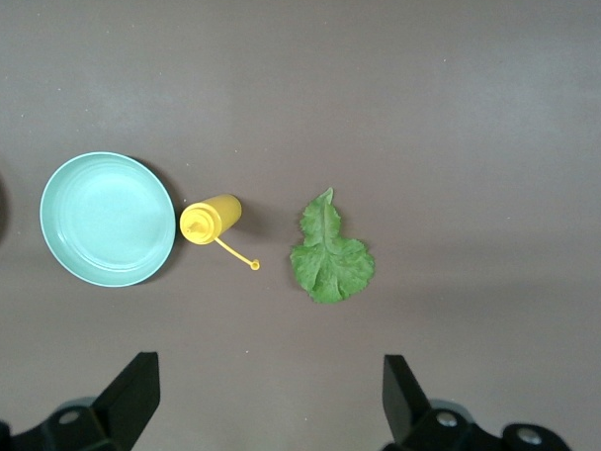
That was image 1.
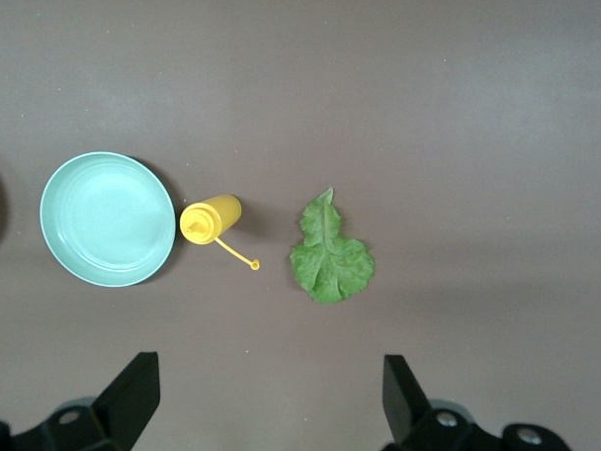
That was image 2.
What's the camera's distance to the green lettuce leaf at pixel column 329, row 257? 56.2 cm
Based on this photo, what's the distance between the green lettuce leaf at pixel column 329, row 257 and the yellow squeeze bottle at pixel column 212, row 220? 20.6 cm
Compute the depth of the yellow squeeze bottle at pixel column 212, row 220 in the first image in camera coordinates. 41.9 cm
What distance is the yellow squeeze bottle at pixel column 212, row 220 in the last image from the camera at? 41.9 cm
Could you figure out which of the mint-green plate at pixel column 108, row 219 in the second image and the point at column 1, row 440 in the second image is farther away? The mint-green plate at pixel column 108, row 219 in the second image
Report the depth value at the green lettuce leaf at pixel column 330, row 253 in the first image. 55.9 cm
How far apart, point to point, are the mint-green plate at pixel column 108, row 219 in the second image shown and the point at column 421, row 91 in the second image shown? 48.8 cm
